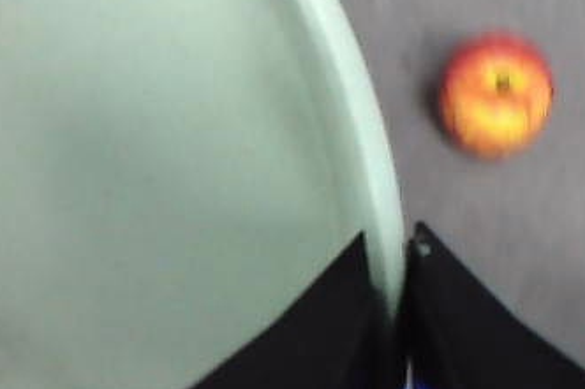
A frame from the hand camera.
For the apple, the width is 66 mm.
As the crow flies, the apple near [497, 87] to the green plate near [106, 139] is 324 mm.
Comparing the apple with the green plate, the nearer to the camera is the green plate.
